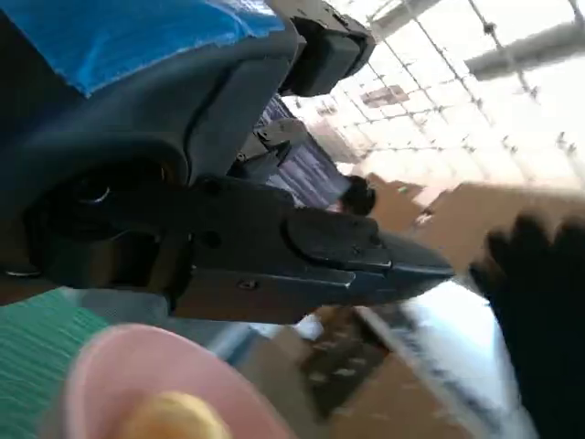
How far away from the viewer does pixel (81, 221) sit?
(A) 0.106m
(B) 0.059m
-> (B)
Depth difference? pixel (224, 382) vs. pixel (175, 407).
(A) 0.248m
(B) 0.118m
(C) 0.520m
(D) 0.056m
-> (D)
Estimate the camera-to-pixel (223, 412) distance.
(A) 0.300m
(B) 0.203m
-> (A)
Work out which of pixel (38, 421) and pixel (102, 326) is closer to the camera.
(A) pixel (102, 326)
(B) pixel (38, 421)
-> (B)
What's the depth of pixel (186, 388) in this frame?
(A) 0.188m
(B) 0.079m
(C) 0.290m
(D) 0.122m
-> (C)
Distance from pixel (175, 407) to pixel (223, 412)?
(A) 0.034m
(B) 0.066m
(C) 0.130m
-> (B)
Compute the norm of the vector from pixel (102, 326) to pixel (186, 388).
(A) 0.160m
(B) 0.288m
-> (A)
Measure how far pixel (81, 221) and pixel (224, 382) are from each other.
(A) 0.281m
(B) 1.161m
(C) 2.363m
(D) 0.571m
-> (A)
